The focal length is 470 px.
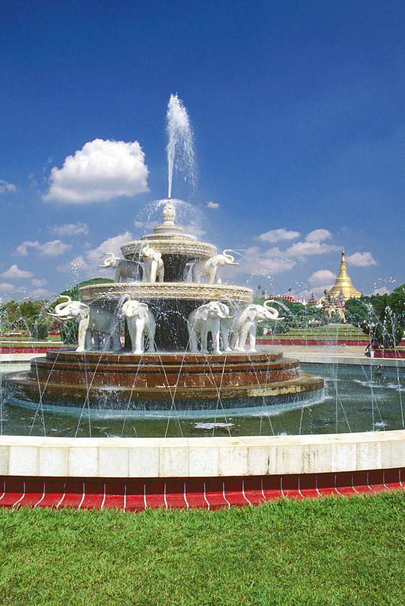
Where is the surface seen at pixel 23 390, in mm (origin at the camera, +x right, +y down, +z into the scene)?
(-3964, 1945, 10383)

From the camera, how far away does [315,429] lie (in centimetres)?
794

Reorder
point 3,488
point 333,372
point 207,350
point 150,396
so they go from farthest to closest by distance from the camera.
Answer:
point 333,372
point 207,350
point 150,396
point 3,488

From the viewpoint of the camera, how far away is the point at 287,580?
3379mm

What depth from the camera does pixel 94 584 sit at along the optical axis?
3.34 m

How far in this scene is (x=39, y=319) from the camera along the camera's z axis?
50.7 metres

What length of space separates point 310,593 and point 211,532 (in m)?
1.10

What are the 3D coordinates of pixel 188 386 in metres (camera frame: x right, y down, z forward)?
(-0.29, 1.75, 9.80)

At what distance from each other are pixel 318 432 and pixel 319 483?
2720 millimetres

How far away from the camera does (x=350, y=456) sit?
499 centimetres

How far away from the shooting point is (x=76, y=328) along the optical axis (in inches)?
603

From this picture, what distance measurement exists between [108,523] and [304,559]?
5.69 feet

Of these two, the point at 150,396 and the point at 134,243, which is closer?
the point at 150,396

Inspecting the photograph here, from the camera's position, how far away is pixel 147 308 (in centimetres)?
1188

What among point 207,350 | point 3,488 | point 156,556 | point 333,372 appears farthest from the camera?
point 333,372

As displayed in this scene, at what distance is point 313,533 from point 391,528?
2.42ft

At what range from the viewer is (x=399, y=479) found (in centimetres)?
530

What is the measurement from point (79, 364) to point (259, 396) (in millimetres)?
3910

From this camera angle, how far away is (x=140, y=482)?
484cm

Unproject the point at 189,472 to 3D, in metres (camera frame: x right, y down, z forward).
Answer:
(-0.13, 1.73, 4.77)

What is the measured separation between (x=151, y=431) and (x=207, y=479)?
10.5 ft

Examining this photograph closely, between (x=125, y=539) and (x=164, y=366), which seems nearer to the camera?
(x=125, y=539)

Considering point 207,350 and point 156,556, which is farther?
point 207,350
